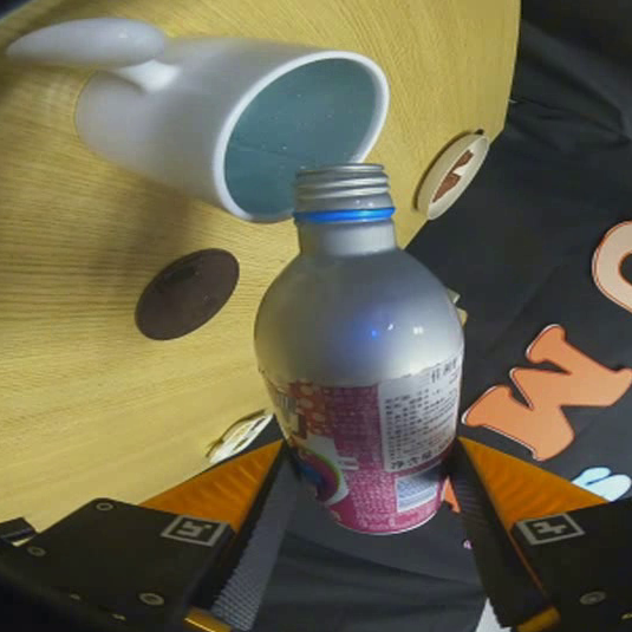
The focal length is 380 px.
For this image, determine the depth of the silver bottle. Reply in plain English.
The distance between the lens and the silver bottle is 3.9 in.

From this photo, how wide is the silver bottle? Reply in plain English.
The silver bottle is roughly 2.5 in across.

The white cup and the dark round coaster: which is further from the camera? Reply in plain English.
Between the white cup and the dark round coaster, the object deeper in the scene is the dark round coaster.

